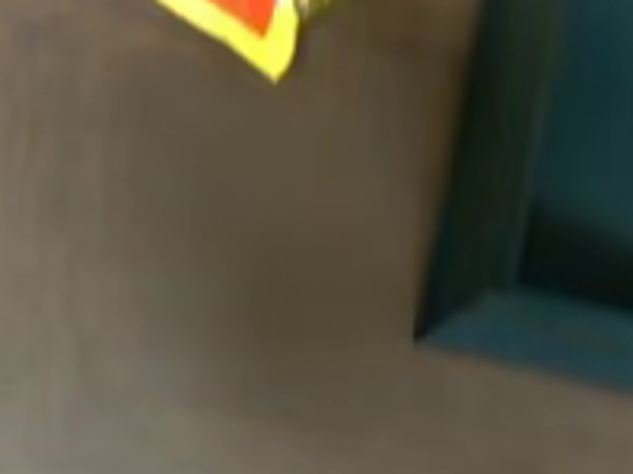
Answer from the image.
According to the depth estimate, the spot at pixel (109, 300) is 35 centimetres from the camera.
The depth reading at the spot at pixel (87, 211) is 36 centimetres.
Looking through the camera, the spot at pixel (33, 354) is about 34 centimetres away.
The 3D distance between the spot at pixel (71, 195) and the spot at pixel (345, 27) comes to 12 centimetres.
